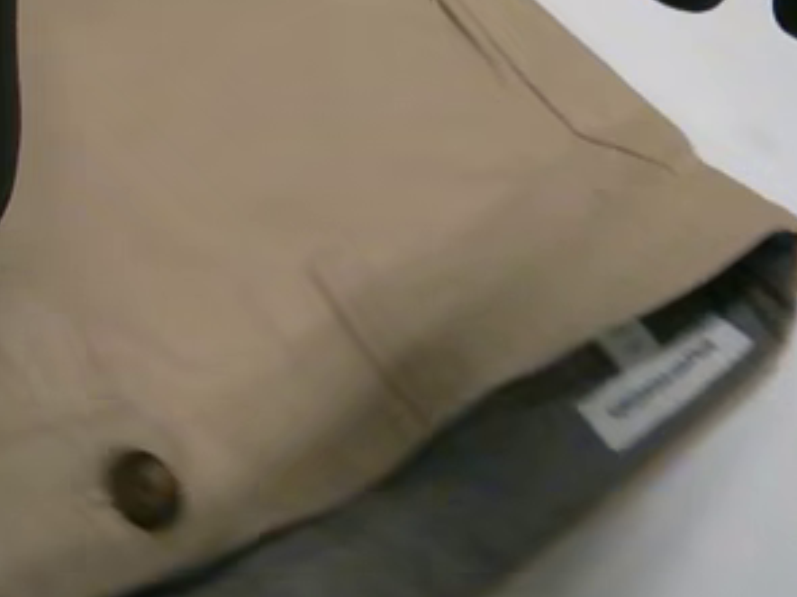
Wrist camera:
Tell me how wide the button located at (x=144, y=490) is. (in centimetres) 2.0 centimetres.
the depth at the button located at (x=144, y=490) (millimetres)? 247 millimetres.
